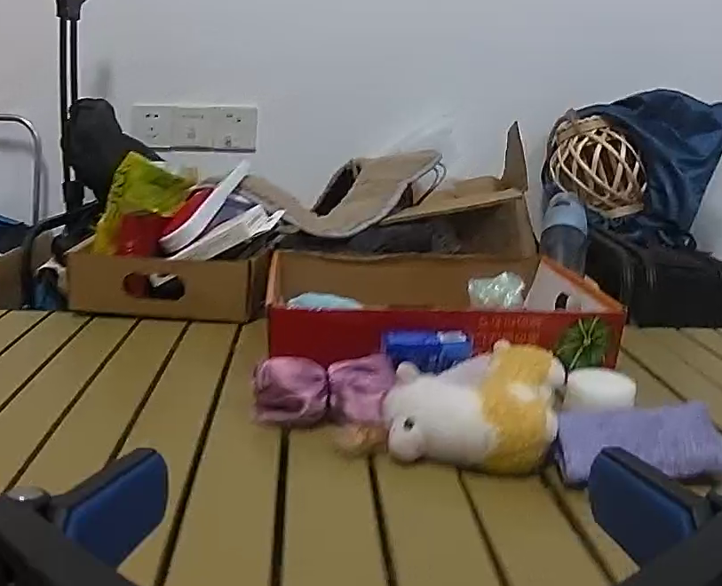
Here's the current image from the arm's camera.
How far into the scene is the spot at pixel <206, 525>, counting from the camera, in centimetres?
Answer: 35.5 cm.
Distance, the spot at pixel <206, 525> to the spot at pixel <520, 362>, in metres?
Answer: 0.242 m.
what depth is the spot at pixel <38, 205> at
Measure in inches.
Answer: 49.3 in.
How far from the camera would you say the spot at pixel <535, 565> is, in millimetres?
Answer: 330 mm.
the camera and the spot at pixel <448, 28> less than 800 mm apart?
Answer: No.
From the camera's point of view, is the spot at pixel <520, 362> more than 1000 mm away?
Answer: No.
